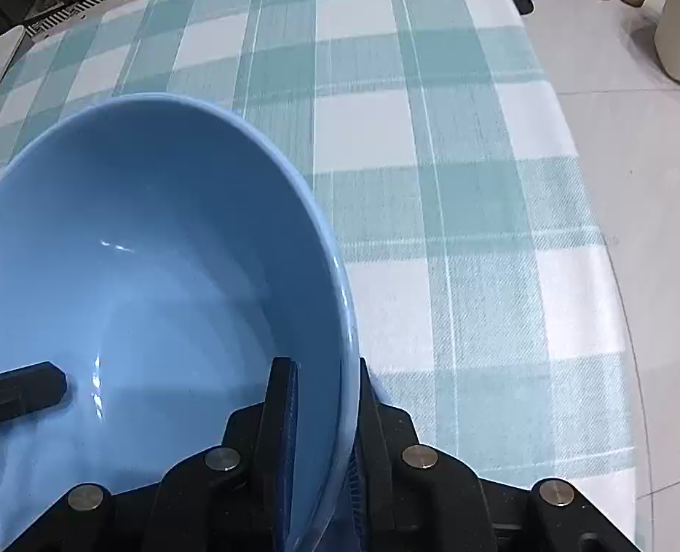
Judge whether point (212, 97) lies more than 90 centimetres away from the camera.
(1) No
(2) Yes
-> (1)
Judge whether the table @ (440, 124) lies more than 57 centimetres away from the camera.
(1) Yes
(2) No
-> (2)
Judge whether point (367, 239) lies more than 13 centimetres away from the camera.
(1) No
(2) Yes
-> (2)
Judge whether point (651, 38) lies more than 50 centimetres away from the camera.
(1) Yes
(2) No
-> (1)
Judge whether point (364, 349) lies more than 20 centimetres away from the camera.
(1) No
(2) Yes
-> (2)
